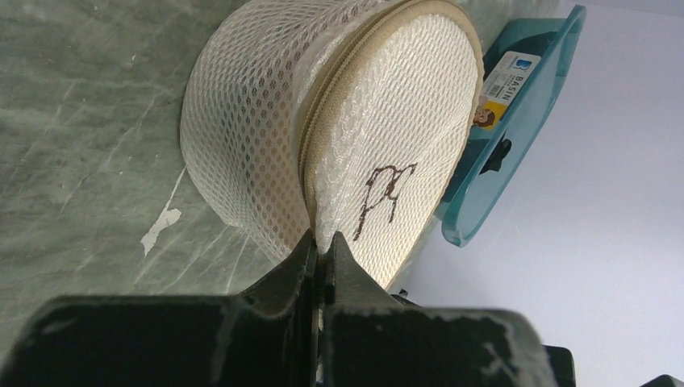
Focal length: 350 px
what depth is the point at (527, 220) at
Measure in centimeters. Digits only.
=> 68.8
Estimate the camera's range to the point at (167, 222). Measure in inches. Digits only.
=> 8.4
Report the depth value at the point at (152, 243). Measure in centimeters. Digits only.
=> 21.3
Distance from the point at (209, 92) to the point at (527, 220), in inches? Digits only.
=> 27.0
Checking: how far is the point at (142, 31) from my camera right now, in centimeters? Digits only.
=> 15.7
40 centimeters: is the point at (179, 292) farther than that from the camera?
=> No.
